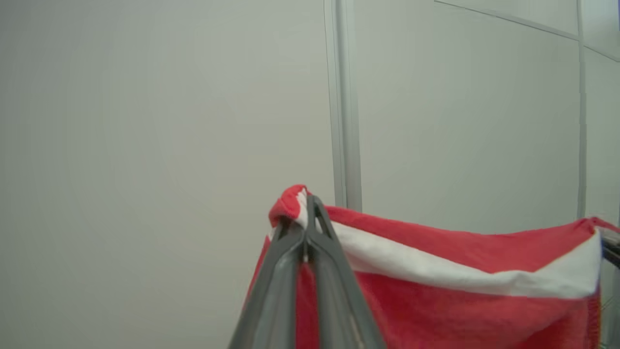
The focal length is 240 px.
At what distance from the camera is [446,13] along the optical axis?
50.8 cm

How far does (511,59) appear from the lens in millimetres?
598

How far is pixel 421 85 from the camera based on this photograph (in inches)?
20.28

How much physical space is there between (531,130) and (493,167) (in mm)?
184

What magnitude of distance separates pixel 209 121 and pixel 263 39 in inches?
6.66

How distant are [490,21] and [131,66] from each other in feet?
2.511

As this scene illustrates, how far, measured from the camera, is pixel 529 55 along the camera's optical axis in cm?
62.3

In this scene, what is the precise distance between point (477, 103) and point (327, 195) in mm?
451

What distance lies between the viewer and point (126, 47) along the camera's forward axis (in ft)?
1.135

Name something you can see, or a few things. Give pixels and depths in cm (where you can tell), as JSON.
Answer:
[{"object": "vertical grey trim strip", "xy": [346, 106], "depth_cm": 46.0}, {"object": "garment", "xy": [460, 301]}, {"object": "pale wall", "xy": [145, 145], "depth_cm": 36.6}]

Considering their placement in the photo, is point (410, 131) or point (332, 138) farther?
point (410, 131)

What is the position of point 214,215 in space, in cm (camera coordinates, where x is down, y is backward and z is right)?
(7.9, -38.6, -15.1)

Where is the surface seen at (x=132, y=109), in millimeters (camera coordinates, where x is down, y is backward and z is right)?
(-87, -357, -266)

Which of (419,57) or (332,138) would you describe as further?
(419,57)

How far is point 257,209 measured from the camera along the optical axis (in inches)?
16.01

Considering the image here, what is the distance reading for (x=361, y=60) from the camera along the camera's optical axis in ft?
1.528

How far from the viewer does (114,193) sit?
1.158 feet

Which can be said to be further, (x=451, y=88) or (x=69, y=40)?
(x=451, y=88)
